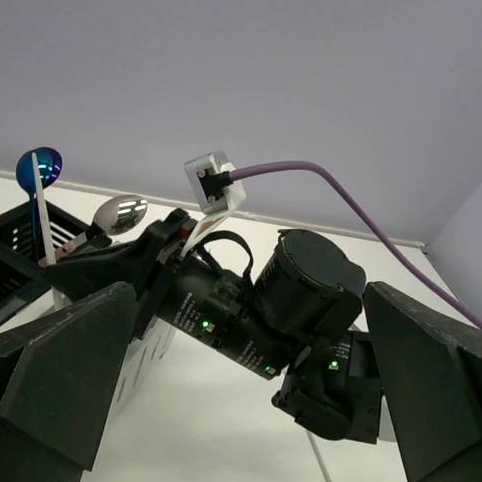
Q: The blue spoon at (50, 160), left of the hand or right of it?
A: left
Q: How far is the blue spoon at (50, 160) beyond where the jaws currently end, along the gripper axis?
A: 281 millimeters
